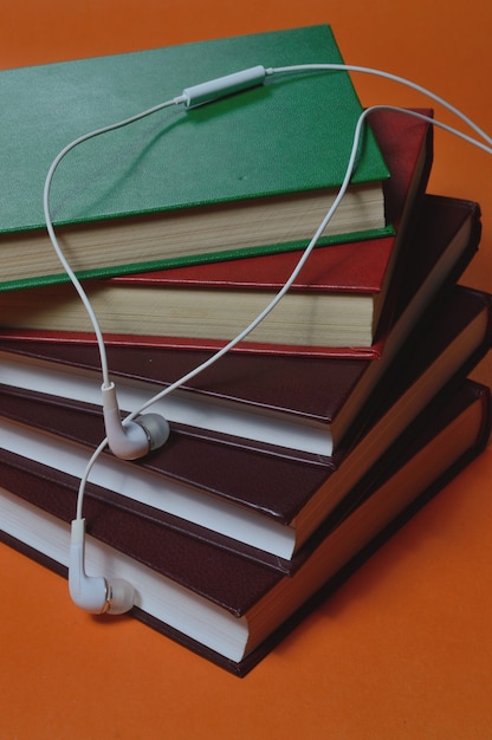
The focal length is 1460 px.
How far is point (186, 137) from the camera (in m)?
0.444
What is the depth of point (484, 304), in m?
0.487
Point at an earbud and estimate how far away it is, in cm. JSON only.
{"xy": [94, 584], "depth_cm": 42.9}
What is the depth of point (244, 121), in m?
0.449
